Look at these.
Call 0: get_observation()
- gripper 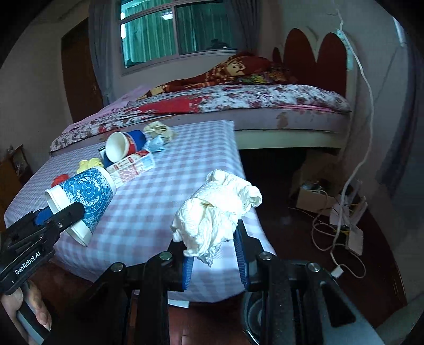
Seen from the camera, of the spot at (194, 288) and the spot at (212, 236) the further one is the spot at (194, 288).
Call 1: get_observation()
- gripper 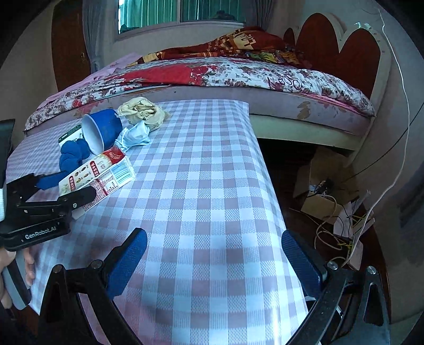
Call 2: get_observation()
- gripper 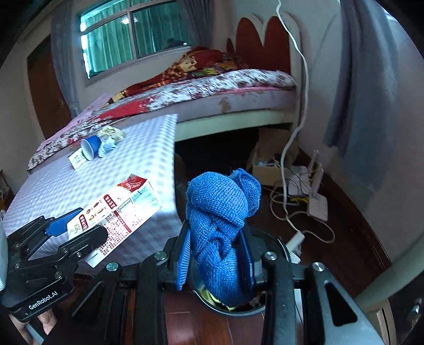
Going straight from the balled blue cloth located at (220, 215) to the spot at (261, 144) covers 37.3 in.
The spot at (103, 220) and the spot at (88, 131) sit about 31.8 in from each other.
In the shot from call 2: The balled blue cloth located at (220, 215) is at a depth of 3.8 in.
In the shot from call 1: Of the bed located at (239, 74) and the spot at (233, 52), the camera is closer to the bed located at (239, 74).
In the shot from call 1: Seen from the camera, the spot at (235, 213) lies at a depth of 6.4 in.
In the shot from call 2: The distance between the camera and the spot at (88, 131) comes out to 25.1 in.
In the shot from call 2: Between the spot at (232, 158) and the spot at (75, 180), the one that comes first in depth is the spot at (75, 180).
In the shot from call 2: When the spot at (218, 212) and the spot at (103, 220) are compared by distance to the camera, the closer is the spot at (218, 212).
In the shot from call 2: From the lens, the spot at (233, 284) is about 3.0 in away.
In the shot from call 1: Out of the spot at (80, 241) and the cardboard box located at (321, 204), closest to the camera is the spot at (80, 241).
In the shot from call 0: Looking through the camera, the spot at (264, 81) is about 43.6 in away.
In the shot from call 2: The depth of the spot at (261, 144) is 37.8 in.
